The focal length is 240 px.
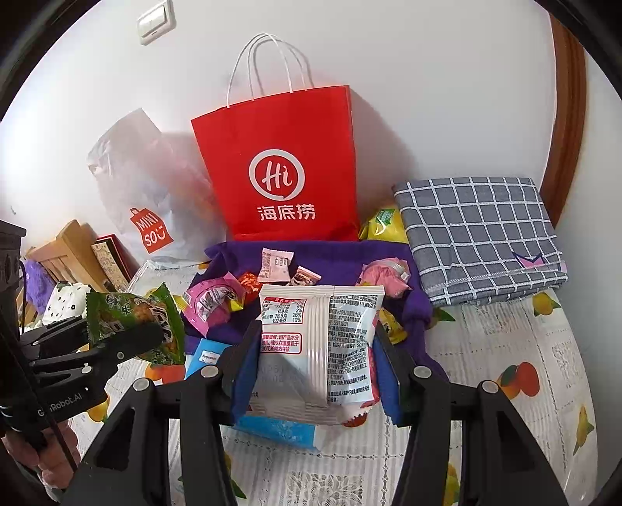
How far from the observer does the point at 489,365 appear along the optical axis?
0.226m

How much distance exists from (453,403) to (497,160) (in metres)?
0.487

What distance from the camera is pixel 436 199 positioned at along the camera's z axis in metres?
0.367

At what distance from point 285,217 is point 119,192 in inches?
12.08

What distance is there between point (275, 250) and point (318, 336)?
1.058 ft

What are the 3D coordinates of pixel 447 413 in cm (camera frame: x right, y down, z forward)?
(3.9, 4.4, 5.3)

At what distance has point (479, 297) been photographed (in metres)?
0.276

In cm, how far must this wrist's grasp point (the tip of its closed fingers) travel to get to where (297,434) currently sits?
11.7

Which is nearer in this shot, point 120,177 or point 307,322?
point 307,322

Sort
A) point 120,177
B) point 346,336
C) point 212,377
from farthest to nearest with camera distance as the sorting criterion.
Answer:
1. point 120,177
2. point 346,336
3. point 212,377

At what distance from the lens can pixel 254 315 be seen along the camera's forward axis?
333mm

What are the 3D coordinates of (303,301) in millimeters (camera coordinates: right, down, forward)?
(-6, 17, 114)

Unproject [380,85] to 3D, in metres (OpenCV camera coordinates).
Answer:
(0.104, -0.291, 0.298)

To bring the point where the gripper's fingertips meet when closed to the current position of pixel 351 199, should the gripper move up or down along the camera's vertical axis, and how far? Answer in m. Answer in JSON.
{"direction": "up", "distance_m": 0.132}

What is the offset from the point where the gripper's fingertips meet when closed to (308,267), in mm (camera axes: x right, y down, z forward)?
(-14, -32, 264)

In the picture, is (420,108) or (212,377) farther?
(420,108)

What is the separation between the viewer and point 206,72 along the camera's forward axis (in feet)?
0.946

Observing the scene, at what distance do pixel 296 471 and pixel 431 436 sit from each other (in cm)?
22.0

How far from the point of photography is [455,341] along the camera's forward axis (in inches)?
10.34

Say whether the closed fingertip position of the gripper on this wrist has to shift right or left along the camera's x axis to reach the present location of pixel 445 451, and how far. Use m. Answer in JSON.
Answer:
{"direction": "right", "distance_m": 0.032}

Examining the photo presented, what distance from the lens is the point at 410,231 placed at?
0.348 metres

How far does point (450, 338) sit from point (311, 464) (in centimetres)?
22.6

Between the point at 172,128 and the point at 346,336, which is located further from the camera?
the point at 172,128

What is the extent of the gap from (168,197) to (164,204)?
0.015 m

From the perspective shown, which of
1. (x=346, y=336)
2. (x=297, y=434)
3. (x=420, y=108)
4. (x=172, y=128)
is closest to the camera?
(x=346, y=336)

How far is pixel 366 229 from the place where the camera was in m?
0.398

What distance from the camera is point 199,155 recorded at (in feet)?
1.338
